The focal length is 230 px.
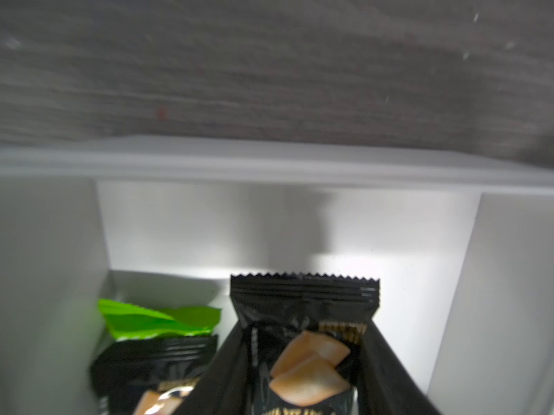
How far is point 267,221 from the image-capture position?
4.28 inches

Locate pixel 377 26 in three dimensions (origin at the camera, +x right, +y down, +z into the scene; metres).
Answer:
(0.042, -0.070, 0.092)

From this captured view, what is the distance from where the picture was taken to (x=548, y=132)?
107 millimetres

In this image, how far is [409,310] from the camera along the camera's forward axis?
131mm

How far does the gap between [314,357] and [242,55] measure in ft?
0.344

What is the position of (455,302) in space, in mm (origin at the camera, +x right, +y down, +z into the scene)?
(105, 52, 128)

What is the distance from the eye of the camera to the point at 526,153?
10.9 centimetres

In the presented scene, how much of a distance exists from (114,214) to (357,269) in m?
0.118

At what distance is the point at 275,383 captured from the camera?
0.069 m

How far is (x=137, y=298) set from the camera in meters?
0.117

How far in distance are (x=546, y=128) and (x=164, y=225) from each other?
0.191 metres

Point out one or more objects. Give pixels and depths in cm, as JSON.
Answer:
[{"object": "black packet", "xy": [305, 306], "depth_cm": 7.1}, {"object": "crumpled green packet", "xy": [159, 319], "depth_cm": 11.0}]

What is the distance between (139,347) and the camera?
0.105m

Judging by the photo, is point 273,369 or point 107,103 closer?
point 273,369

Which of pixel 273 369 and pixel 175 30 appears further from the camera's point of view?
pixel 175 30

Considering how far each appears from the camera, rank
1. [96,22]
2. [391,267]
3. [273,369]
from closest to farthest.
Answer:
[273,369] < [96,22] < [391,267]

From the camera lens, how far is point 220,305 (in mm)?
120
